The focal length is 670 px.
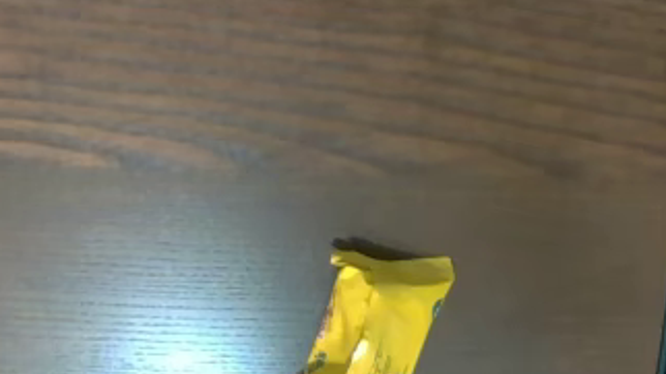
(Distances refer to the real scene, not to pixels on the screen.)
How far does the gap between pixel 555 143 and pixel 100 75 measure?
0.763 ft

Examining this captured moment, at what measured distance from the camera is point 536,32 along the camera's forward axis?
0.35m

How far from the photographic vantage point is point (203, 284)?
349 millimetres

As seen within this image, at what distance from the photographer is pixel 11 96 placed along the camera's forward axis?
33.4 cm

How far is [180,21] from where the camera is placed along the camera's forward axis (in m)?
0.34

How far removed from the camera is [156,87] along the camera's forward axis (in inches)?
13.32

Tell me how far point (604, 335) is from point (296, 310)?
17.3 centimetres

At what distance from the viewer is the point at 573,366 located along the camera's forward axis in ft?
1.20

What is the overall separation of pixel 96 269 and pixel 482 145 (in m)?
0.21

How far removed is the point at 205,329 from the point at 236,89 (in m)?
0.12

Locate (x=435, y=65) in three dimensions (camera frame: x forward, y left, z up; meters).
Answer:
(0.346, -0.052, 0.061)

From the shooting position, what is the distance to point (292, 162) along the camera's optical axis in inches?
13.62

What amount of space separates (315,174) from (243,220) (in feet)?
0.14

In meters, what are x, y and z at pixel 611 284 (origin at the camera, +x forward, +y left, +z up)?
(0.363, -0.153, -0.054)

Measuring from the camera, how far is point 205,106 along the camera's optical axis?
13.41 inches

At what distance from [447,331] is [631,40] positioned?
0.18m

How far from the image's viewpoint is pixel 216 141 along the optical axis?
343 millimetres

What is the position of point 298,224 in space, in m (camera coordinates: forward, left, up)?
(0.349, 0.018, -0.020)
